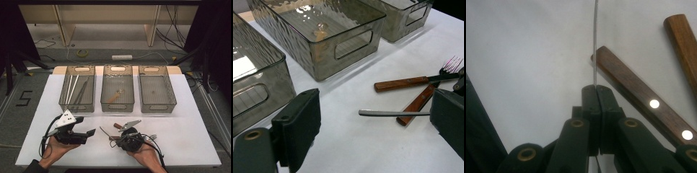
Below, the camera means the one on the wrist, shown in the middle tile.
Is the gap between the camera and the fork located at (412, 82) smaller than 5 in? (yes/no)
no
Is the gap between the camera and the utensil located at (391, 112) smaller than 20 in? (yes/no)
yes
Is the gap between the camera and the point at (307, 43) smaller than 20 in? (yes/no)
yes
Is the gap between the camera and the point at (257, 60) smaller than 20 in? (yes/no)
yes
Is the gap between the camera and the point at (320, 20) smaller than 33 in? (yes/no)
yes
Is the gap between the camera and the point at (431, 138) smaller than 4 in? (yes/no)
no
